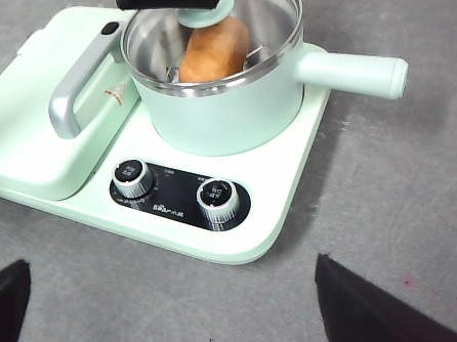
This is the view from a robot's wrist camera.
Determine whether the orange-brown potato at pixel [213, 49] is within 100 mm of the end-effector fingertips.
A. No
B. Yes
A. No
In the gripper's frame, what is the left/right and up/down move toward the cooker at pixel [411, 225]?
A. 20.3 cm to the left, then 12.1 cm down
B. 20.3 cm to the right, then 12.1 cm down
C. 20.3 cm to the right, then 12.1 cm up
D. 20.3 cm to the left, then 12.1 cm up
B. 20.3 cm to the right, then 12.1 cm down
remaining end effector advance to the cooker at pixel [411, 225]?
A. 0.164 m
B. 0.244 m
B. 0.244 m
